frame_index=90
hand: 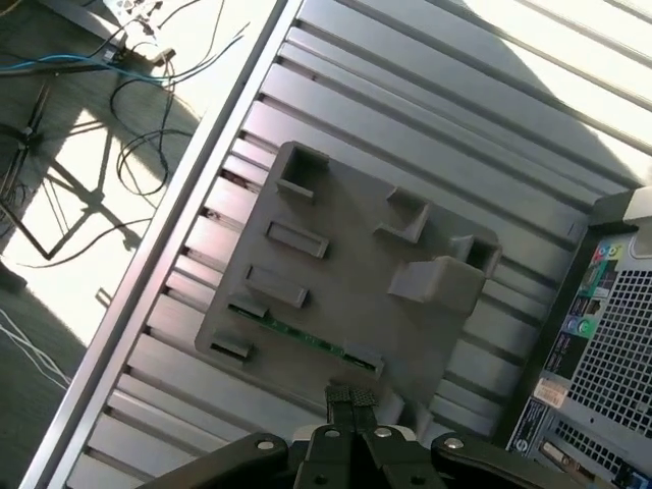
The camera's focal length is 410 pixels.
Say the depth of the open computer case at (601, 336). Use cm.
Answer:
The range from the camera to the open computer case at (601, 336) is 30.9 cm.
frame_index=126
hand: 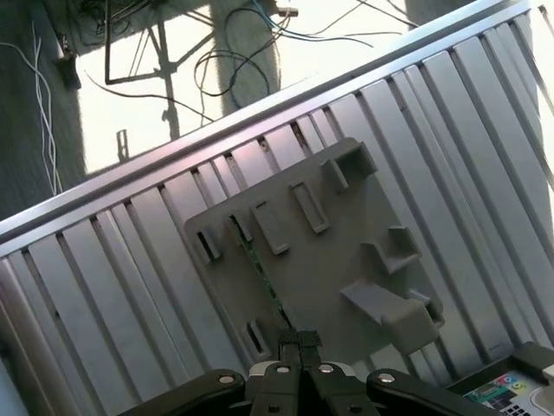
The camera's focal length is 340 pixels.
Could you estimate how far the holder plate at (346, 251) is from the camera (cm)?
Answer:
The distance from the camera to the holder plate at (346, 251) comes out to 36.4 cm.
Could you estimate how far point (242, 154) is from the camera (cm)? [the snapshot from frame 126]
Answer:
Seen from the camera, point (242, 154) lies at a depth of 37.2 cm.
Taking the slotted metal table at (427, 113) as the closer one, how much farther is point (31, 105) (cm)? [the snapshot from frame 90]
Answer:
The depth of point (31, 105) exceeds that of the slotted metal table at (427, 113) by 78.2 cm.
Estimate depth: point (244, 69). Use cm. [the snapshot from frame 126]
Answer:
Relative to the camera, point (244, 69) sits at a depth of 121.7 cm.
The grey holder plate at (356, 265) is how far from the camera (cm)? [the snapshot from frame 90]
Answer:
The grey holder plate at (356, 265) sits 36.3 cm from the camera.
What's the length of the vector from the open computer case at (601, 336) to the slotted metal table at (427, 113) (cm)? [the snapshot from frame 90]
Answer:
A straight line from the open computer case at (601, 336) to the slotted metal table at (427, 113) would be 23.8 cm long.
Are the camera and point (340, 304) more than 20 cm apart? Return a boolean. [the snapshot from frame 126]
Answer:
True
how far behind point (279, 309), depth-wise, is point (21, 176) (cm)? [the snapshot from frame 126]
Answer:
Taking point (279, 309) as the reference, point (21, 176) is farther away by 84.1 cm.
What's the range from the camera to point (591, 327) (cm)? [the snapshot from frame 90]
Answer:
The camera sees point (591, 327) at a depth of 32.2 cm.
